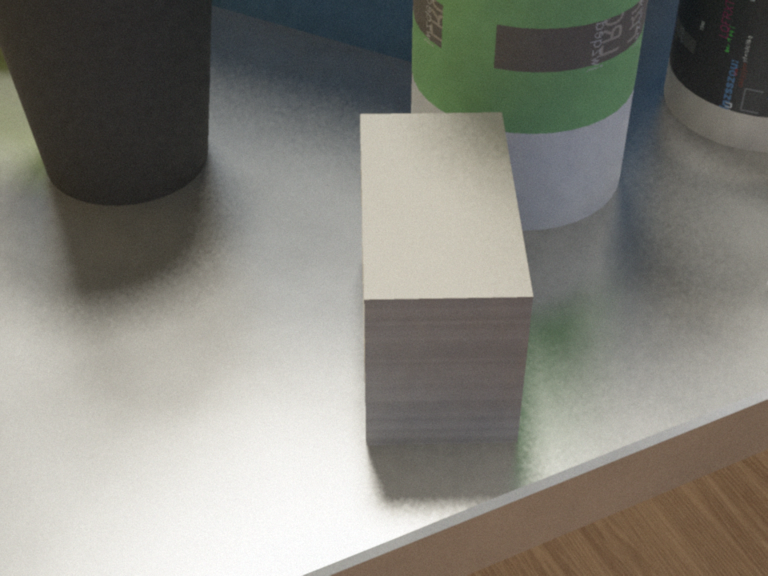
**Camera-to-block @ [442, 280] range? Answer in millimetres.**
About 326 mm.

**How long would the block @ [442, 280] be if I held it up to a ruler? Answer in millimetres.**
Probably 100 mm.

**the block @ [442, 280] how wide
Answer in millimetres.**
I'd estimate 43 mm.

